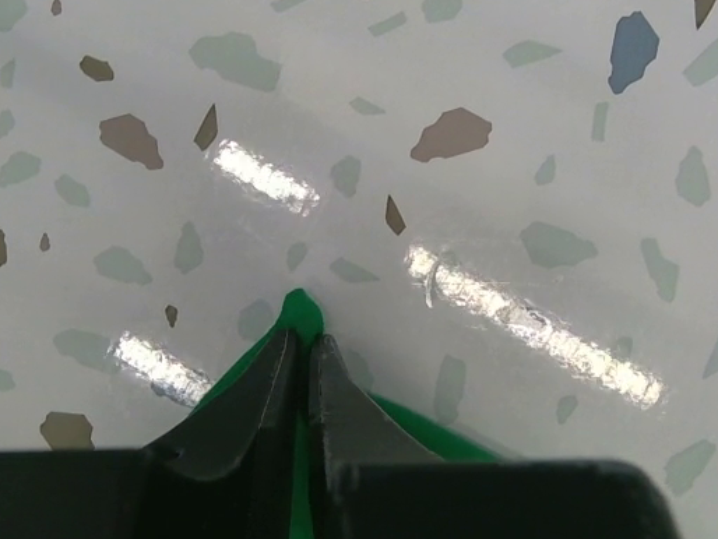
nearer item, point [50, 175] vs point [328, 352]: point [328, 352]
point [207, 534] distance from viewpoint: 1.9 inches
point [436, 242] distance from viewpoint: 5.9 inches
